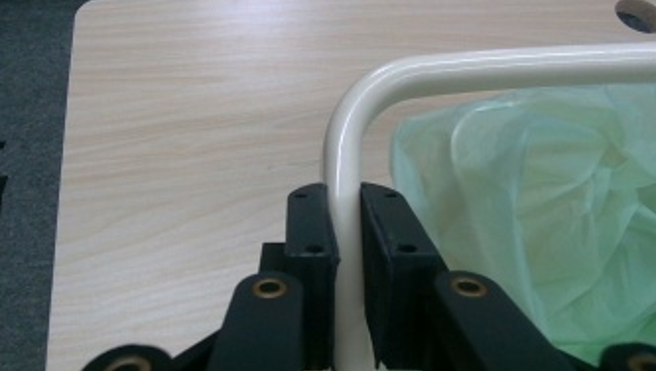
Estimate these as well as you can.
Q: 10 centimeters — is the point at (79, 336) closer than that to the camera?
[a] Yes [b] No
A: [b]
